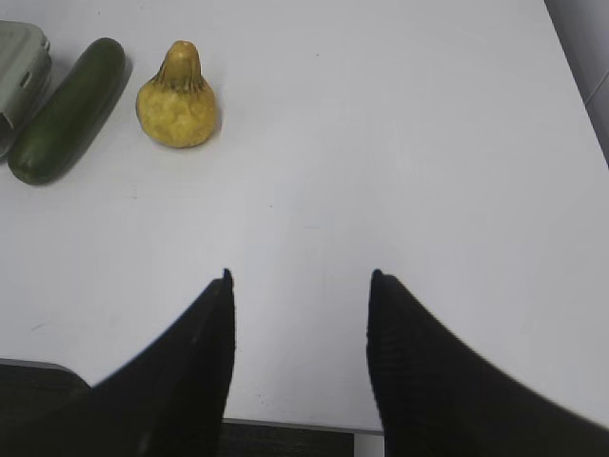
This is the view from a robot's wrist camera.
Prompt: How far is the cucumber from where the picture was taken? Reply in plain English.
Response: The camera is 39.6 centimeters from the cucumber.

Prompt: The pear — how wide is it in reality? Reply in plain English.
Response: About 6.4 centimeters, judging by the image.

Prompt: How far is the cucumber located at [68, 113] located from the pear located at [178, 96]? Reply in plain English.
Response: Best guess: 9.7 centimeters.

